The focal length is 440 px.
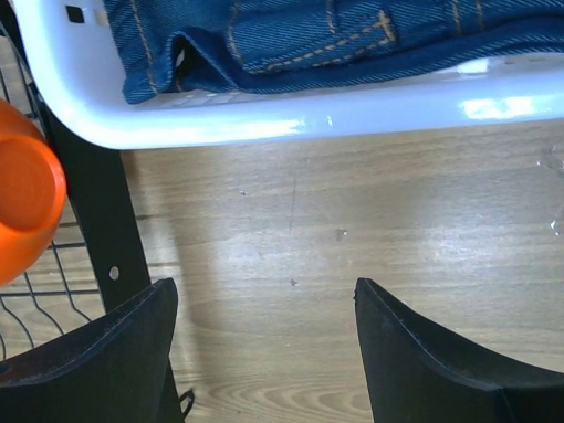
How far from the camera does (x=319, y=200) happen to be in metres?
0.269

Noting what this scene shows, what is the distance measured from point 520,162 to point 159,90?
0.187m

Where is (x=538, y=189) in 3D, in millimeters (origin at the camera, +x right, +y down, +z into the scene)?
(138, -12, 233)

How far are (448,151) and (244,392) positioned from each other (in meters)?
0.227

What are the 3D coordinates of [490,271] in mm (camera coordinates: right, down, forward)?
(122, 35, 252)

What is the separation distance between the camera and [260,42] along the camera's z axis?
0.161 m

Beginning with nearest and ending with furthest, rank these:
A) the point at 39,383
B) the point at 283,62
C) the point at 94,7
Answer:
the point at 39,383, the point at 283,62, the point at 94,7

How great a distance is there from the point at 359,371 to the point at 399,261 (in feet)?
0.286

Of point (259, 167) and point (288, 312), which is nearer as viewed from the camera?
point (259, 167)

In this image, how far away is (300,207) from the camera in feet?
0.896

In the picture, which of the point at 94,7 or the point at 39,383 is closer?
the point at 39,383

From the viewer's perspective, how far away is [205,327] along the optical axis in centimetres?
32.0

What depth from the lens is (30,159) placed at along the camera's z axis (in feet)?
0.673

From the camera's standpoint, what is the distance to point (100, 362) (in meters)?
0.085

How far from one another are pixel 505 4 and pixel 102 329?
14.3 centimetres

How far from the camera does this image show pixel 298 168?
0.267 meters

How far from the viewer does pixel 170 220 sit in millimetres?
301

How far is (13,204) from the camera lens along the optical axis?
0.200 meters

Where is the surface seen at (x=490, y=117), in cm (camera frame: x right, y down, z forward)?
(6.4, -2.9, 13.4)

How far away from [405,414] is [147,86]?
151mm

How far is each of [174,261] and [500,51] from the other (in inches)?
9.56

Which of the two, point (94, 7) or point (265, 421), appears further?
point (265, 421)

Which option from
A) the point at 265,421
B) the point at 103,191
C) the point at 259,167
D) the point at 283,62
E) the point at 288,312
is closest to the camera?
the point at 283,62
